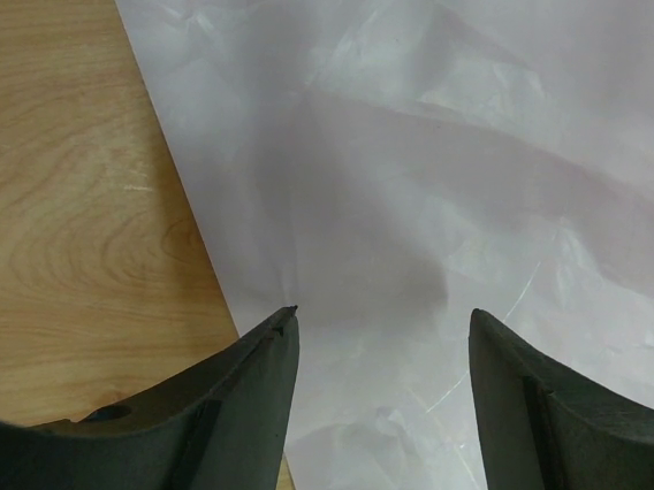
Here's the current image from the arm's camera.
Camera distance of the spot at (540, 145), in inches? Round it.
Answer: 6
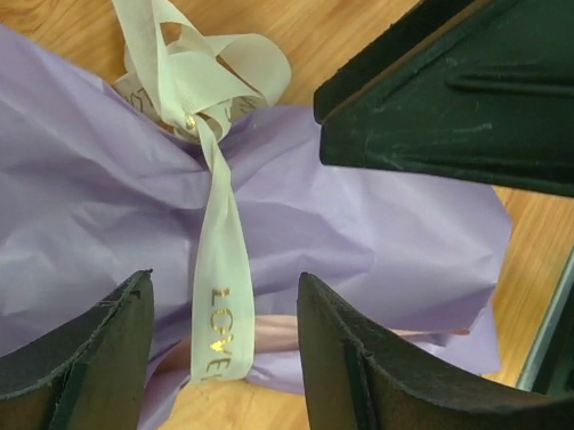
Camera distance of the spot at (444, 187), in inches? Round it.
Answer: 10
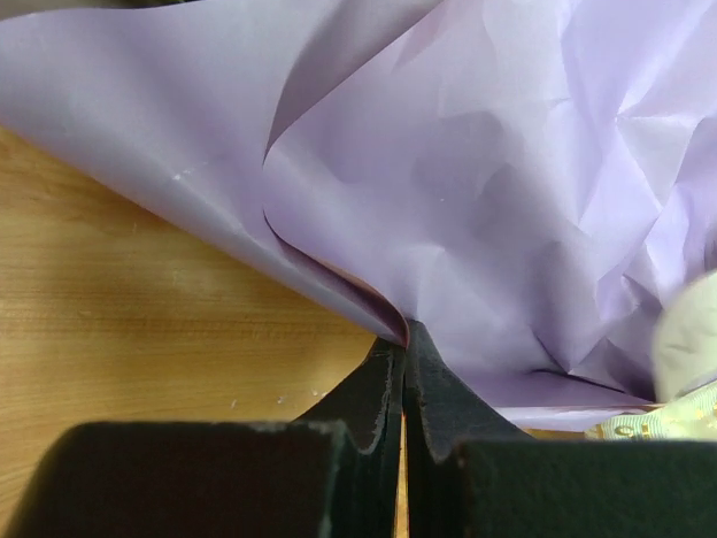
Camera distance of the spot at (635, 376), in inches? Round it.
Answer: 6
